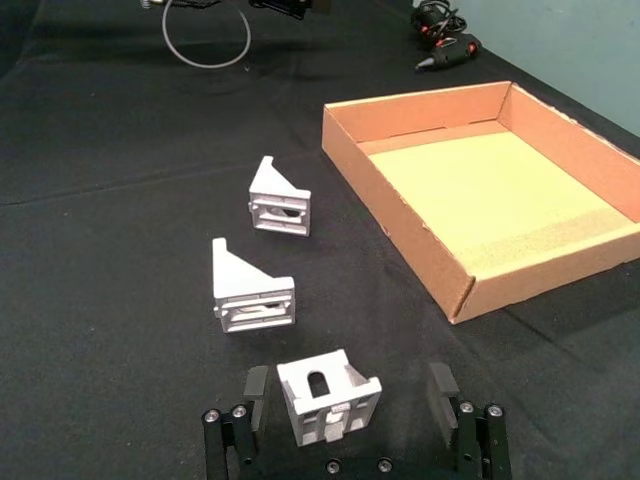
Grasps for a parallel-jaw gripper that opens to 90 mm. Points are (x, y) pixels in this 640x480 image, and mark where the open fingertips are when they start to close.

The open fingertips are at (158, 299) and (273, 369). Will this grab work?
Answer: No

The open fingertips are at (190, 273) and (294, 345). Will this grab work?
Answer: Yes

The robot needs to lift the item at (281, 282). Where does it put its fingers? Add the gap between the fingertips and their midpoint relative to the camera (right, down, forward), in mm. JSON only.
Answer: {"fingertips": [[239, 344], [248, 257]], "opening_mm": 60, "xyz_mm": [-42, 32, 223]}

